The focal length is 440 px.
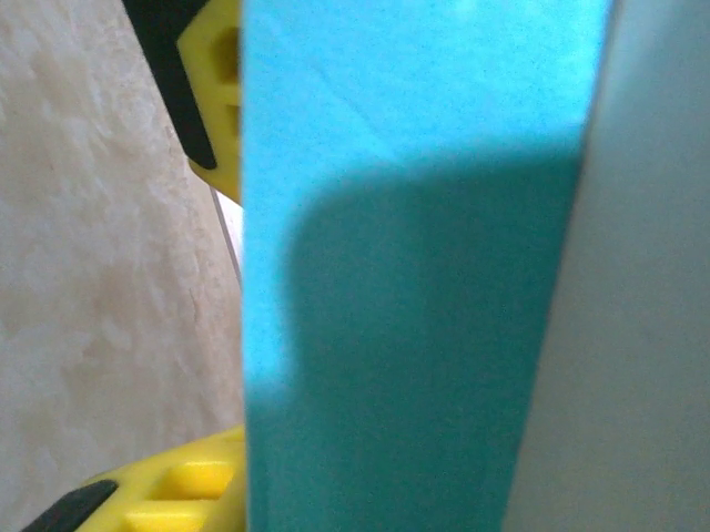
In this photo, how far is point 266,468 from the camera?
0.052 meters

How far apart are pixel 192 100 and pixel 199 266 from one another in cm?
33.8

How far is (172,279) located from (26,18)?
0.182 meters

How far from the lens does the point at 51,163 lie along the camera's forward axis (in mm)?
239

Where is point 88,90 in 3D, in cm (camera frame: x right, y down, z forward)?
(-18.1, -12.2, 29.2)

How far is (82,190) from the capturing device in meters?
0.259

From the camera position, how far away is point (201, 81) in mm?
68

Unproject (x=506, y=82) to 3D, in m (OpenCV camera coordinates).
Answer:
(0.015, -0.019, 0.043)

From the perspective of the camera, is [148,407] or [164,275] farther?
[164,275]

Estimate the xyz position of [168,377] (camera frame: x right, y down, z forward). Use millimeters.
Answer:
(-127, 72, 294)

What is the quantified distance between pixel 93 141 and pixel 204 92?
0.265m

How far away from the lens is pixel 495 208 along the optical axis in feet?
0.149

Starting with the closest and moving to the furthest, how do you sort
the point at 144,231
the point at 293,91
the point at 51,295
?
the point at 293,91 < the point at 51,295 < the point at 144,231

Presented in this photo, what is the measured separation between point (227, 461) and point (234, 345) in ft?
1.182

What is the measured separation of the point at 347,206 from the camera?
0.045m

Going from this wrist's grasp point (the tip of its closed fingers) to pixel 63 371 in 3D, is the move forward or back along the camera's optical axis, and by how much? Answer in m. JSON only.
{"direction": "forward", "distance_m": 0.116}

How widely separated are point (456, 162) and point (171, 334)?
308mm

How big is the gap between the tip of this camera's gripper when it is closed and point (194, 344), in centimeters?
28.0

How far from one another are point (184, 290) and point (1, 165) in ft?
0.530

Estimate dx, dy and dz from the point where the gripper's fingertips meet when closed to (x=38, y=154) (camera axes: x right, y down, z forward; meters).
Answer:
(-0.170, -0.097, 0.137)

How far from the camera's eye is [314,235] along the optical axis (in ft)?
0.148

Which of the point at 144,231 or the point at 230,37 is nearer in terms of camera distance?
the point at 230,37

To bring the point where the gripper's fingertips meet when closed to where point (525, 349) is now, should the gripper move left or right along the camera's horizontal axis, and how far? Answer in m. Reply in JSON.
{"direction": "right", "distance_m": 0.019}

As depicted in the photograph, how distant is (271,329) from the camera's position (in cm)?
4.8

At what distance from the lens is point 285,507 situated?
5.3 centimetres

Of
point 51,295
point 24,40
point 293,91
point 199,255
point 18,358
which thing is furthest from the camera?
point 199,255

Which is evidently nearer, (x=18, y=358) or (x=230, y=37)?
(x=230, y=37)
